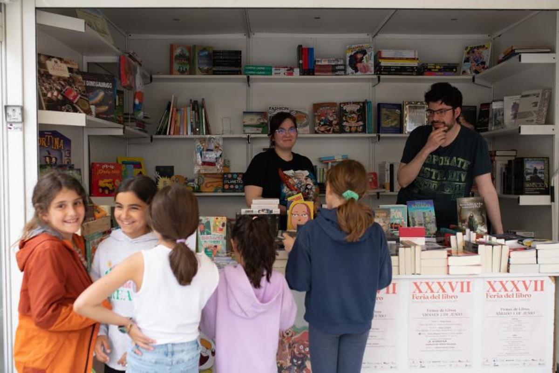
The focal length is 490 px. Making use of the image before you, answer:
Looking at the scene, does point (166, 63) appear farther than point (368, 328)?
Yes

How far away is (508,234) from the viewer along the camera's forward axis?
2945 millimetres

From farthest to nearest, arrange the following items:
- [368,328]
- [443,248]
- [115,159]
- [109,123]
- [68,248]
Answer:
1. [115,159]
2. [109,123]
3. [443,248]
4. [368,328]
5. [68,248]

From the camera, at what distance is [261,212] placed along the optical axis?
271 cm

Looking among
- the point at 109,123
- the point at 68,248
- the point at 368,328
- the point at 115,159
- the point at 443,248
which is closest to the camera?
the point at 68,248

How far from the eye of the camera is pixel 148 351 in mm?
1665

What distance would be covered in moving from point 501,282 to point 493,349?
364mm

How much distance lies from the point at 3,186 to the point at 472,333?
2.51 metres

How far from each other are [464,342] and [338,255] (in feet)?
3.51

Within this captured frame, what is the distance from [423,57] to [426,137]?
203 cm

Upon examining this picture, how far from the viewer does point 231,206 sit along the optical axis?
5.07 meters

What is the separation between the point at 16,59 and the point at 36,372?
1492 millimetres

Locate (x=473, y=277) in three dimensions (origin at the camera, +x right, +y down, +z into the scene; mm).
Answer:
(1024, 478, 2586)

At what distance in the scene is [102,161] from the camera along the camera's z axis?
162 inches

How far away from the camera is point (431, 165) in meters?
3.26

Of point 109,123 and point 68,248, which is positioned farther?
point 109,123

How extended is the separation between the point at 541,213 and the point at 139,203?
3.16 meters

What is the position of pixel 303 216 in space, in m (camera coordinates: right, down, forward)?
(0.14, 0.17, 2.77)

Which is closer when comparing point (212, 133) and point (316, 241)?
point (316, 241)

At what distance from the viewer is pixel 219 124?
5.05 meters

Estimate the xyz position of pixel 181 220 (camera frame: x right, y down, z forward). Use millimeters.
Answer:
(-331, 116, 1658)

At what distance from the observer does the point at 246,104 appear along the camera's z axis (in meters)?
5.05

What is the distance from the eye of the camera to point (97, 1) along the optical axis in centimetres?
244
